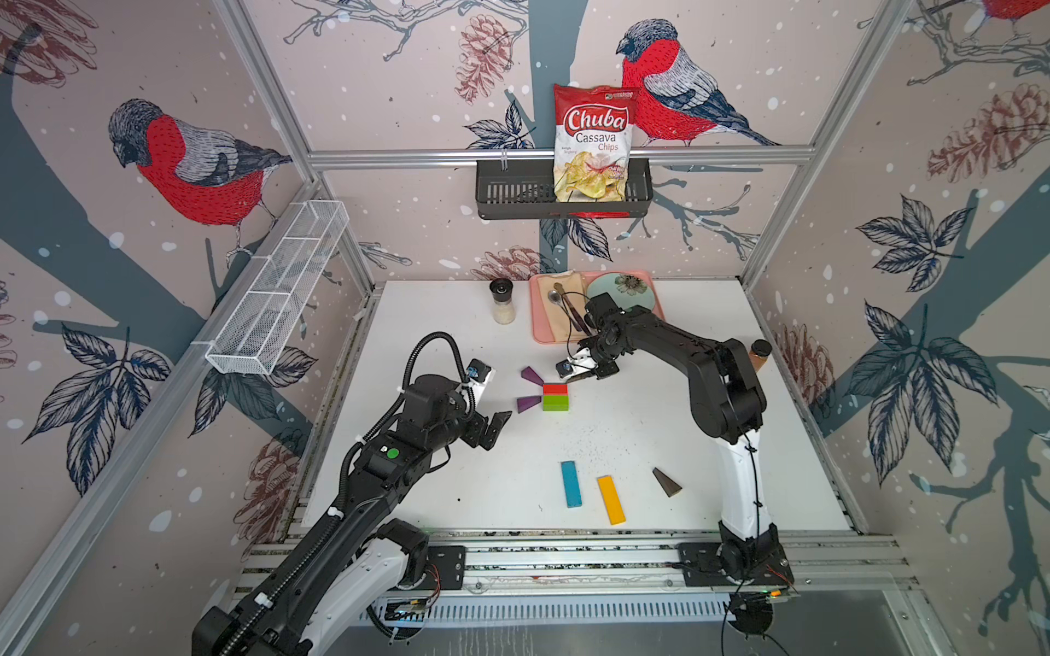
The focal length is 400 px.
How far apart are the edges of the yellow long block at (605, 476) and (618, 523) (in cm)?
9.3
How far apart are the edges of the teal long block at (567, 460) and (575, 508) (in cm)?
9.6
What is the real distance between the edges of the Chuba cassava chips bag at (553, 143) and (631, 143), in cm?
16.9
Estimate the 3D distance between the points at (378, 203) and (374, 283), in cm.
29.5
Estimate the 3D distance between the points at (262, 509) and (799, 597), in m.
1.027
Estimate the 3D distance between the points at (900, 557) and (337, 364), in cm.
133.8
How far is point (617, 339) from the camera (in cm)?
78.9
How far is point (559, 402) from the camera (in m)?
0.960
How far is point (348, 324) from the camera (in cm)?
118.9
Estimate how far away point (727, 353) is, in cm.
61.7
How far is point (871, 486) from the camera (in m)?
0.824
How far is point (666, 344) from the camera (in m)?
0.662
